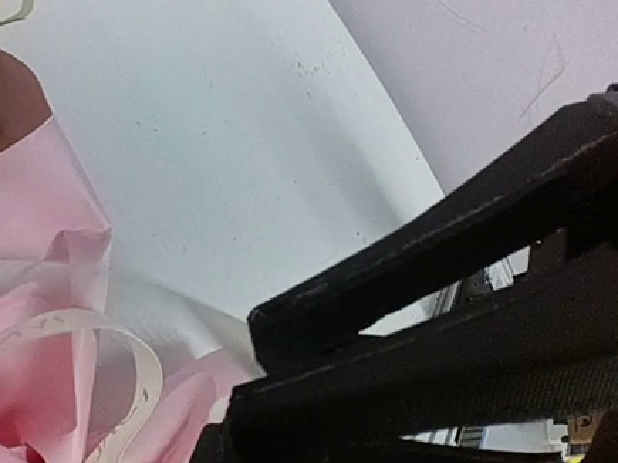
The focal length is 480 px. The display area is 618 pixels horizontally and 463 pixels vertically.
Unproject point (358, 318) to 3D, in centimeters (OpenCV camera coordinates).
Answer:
(0.8, 1.4, 7.9)

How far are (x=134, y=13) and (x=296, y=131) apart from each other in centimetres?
17.3

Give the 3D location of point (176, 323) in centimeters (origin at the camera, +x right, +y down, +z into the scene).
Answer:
(-7.6, 5.4, 27.3)

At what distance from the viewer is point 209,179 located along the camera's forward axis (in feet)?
1.066

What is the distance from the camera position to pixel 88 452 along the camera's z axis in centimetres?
15.0

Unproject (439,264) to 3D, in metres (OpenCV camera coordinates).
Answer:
(0.021, 0.005, 0.075)

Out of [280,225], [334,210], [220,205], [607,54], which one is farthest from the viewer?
[607,54]

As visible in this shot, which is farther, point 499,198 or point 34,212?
point 34,212

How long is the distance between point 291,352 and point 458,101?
1.911 ft

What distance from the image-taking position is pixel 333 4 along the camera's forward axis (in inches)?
22.81

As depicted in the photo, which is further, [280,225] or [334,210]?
[334,210]

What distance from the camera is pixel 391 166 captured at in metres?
0.542

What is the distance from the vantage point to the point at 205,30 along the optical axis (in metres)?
0.366

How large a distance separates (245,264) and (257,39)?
22.0cm

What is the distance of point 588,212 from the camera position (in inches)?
2.79

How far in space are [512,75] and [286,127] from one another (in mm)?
330

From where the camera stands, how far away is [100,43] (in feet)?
0.925

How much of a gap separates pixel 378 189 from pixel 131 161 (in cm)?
28.7

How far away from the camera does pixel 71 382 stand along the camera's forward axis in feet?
0.461

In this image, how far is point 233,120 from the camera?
0.362 metres

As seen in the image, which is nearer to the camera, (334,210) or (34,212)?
(34,212)

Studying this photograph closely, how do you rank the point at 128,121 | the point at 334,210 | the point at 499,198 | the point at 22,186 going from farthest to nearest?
the point at 334,210 > the point at 128,121 > the point at 22,186 > the point at 499,198

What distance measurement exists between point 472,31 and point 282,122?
30.6cm
